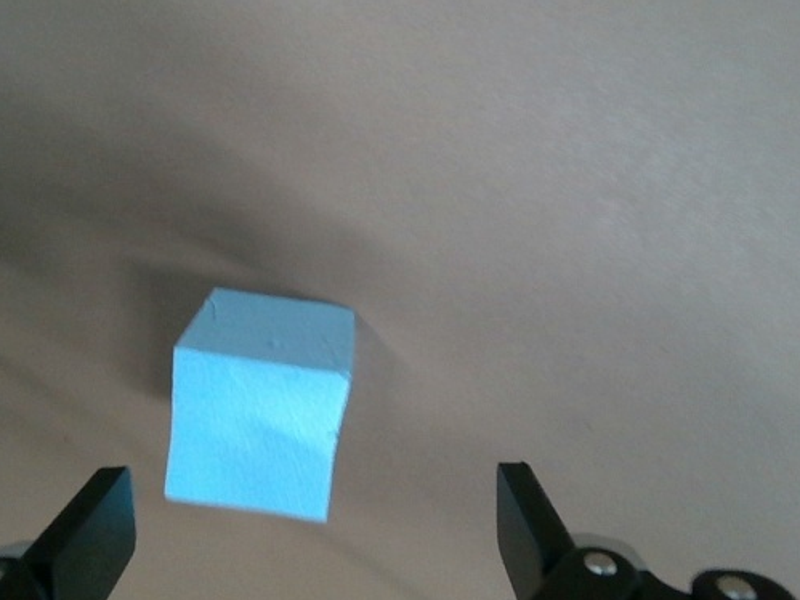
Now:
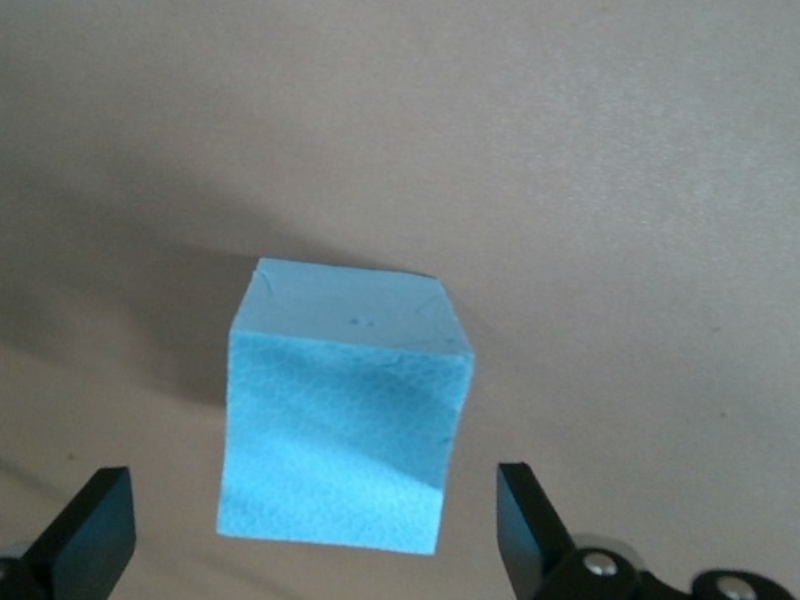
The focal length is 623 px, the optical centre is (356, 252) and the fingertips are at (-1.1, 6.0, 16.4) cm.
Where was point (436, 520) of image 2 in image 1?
[326, 492]
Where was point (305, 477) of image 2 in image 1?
[229, 458]
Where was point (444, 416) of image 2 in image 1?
[330, 417]
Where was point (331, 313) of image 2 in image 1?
[255, 336]
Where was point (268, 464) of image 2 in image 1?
[202, 448]
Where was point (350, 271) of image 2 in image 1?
[282, 301]
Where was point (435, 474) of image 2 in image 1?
[324, 459]
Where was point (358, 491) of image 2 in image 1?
[267, 469]
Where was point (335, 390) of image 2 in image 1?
[252, 396]
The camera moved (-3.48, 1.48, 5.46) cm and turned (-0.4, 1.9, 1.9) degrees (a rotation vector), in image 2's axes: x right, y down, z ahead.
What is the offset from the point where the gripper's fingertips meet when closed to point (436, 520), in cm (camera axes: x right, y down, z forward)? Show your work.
Same point in image 1: (326, 492)
Lens distortion: small
Without the rotation = (326, 492) rotated by (0.4, -1.9, -1.9) degrees = (313, 489)
Shift in x = 313 - 436 = -123 px
Pixels from centre = 313 - 356 = -43 px
Depth = (focal length * move right - pixels from centre * move ahead) / shift = (623 * (-3.48) - (-43) * 5.46) / (-123) = (-2168.04 - (-234.78)) / (-123) = -1933.26 / (-123) = 15.7 cm
Right of the camera = (x - centre x) * depth / focal length = (436 - 356) * 15.7 / 623 = 2.0 cm
Down from the camera = (y - centre y) * depth / focal length = (520 - 252) * 15.7 / 623 = 6.8 cm
From the fingertips = (right, down, depth) - fingertips = (2.0, 6.8, 15.7) - (-1.1, 6.0, 16.4) = (3.1, 0.8, -0.7) cm
If I closed now, would that point be between the fingertips? maybe
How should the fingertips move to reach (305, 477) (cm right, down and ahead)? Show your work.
Same point in image 1: (229, 458)
Lens distortion: small
Without the rotation = (229, 458) rotated by (0.4, -1.9, -1.9) degrees = (215, 459)
Shift in x = 215 - 305 = -90 px
Pixels from centre = 215 - 356 = -141 px
Depth = (focal length * move right - pixels from centre * move ahead) / shift = (623 * (-3.48) - (-141) * 5.46) / (-90) = (-2168.04 - (-769.86)) / (-90) = -1398.18 / (-90) = 15.5 cm
Right of the camera = (x - centre x) * depth / focal length = (305 - 356) * 15.5 / 623 = -1.3 cm
Down from the camera = (y - centre y) * depth / focal length = (477 - 252) * 15.5 / 623 = 5.6 cm
From the fingertips = (right, down, depth) - fingertips = (-1.3, 5.6, 15.5) - (-1.1, 6.0, 16.4) = (-0.2, -0.4, -0.9) cm
If I closed now, would that point be between the fingertips? yes
